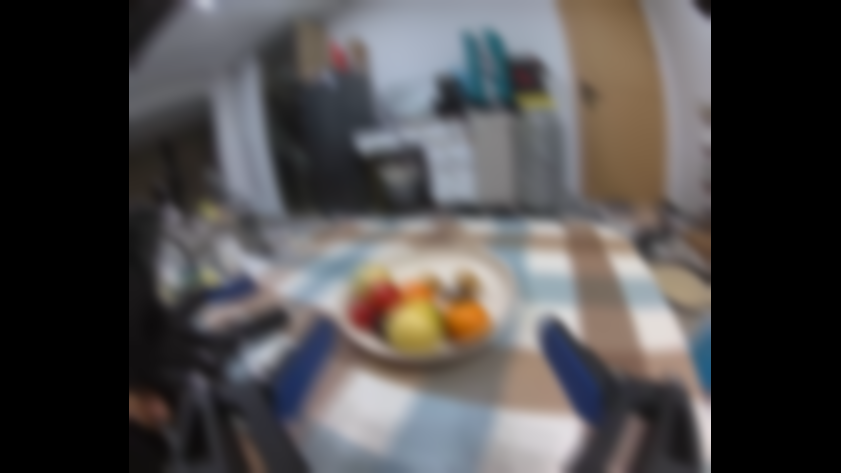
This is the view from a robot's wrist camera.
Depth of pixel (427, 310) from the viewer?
The distance between the lens and pixel (427, 310) is 19.6cm.
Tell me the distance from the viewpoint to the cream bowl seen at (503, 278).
The photo places the cream bowl seen at (503, 278) at a depth of 27.1cm.
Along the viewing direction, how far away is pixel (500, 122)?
Looking through the camera, pixel (500, 122) is about 148.3cm away.
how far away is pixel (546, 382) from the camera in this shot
Along the camera's viewing axis, pixel (546, 382) is 15.1cm out.
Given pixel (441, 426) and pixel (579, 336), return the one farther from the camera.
Of pixel (441, 426) and pixel (579, 336), the one farther from the camera is pixel (579, 336).
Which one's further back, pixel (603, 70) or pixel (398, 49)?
Of pixel (603, 70) and pixel (398, 49), the more remote from the camera is pixel (398, 49).
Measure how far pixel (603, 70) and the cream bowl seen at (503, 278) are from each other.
The cream bowl seen at (503, 278) lies at a distance from pixel (603, 70) of about 228.2cm.
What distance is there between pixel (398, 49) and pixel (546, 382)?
Measured in 3D, the distance from pixel (398, 49) to pixel (546, 382) is 261.4cm.
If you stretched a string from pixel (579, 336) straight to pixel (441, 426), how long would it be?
A straight line from pixel (579, 336) to pixel (441, 426) would be 14.9cm long.
